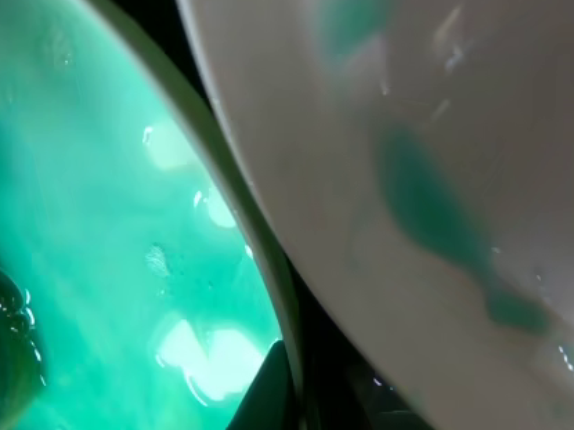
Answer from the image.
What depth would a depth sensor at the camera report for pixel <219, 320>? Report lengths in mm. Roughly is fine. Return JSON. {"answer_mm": 106}
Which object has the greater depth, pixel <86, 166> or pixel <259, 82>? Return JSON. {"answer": "pixel <86, 166>"}
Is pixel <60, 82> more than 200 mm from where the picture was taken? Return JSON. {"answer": false}
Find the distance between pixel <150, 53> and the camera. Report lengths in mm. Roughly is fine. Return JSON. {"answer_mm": 88}
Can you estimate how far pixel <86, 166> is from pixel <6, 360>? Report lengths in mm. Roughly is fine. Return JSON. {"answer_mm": 74}
